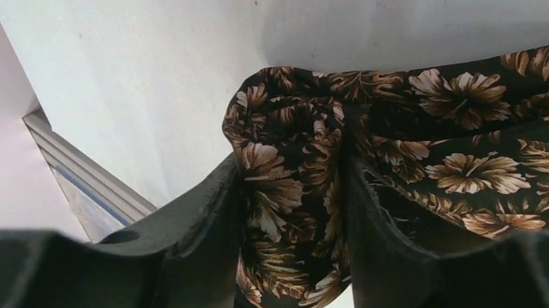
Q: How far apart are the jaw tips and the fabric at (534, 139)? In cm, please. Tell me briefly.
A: Distance from the fingertips to the fabric: 7.9 centimeters.
